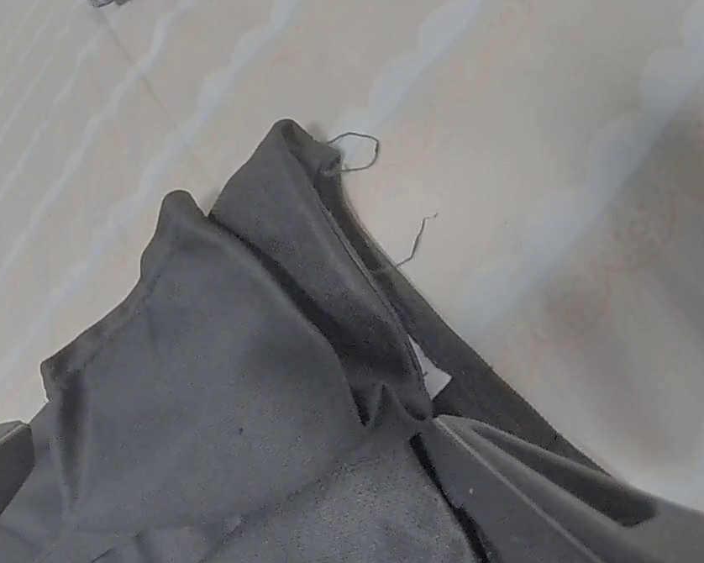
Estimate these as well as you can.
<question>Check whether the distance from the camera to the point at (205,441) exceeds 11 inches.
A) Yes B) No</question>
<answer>B) No</answer>
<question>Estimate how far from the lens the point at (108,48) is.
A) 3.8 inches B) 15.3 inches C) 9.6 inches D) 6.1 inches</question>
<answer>C) 9.6 inches</answer>
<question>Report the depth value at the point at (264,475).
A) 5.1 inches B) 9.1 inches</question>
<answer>A) 5.1 inches</answer>
